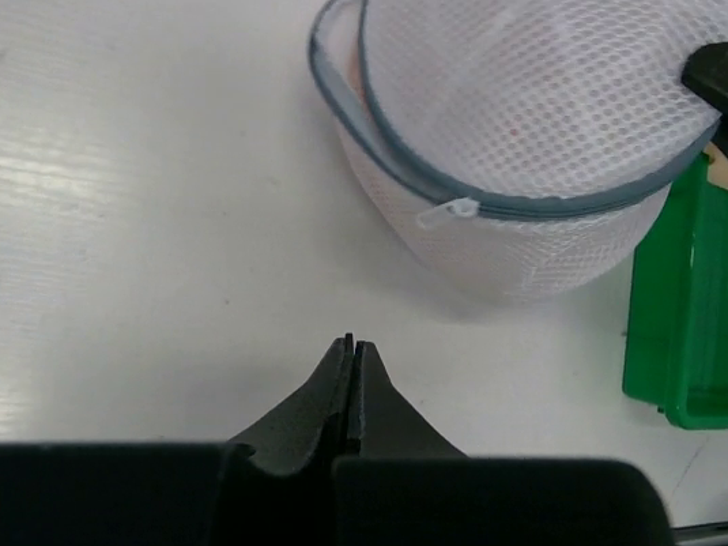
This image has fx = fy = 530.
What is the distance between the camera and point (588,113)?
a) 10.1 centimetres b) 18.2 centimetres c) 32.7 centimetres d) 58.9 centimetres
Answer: b
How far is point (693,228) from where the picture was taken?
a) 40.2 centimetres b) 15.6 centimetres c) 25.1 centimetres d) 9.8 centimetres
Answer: a
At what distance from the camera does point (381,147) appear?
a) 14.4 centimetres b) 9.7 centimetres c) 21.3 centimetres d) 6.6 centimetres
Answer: c
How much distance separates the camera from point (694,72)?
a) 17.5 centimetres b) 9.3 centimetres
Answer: a
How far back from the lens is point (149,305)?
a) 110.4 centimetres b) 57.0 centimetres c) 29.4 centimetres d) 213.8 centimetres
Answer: c
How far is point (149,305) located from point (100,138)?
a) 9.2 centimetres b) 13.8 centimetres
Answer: a
